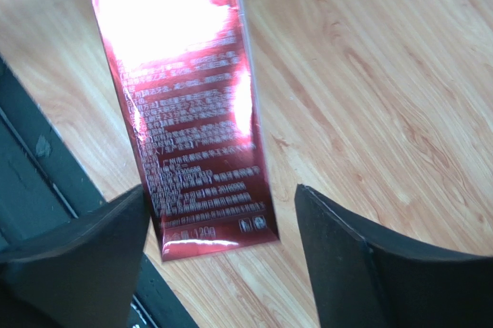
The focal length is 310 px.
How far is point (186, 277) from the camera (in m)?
0.34
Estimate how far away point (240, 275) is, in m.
0.35
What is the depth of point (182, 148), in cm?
13.7
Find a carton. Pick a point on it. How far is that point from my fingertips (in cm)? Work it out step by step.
Where the fingertips would meet: at (223, 190), depth ≈ 14.9 cm
Carton: at (195, 128), depth ≈ 13.7 cm
Ahead = object depth - fingertip depth = 13.7 - 14.9 = -1.2 cm
Right of the fingertips ≈ -1.2 cm
Down from the fingertips ≈ -2.9 cm
Total distance = sqrt(ahead^2 + right^2 + down^2) = sqrt((-1.2)^2 + (-1.2)^2 + (-2.9)^2) = 3.4 cm
